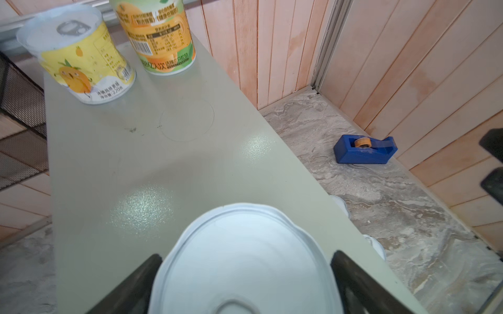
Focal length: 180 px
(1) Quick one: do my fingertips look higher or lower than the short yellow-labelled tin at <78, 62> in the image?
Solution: The fingertips are lower in the image.
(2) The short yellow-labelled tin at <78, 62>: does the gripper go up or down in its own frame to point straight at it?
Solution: Move the gripper up.
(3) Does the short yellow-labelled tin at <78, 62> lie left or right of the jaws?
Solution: Pretty sure it's left.
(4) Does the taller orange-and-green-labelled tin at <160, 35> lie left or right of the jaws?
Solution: Pretty sure it's left.
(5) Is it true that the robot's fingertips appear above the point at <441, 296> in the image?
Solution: Yes.
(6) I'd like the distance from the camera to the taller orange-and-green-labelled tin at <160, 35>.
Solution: Roughly 193 mm.
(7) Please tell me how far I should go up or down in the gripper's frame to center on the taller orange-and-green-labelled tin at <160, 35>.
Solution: 117 mm up.
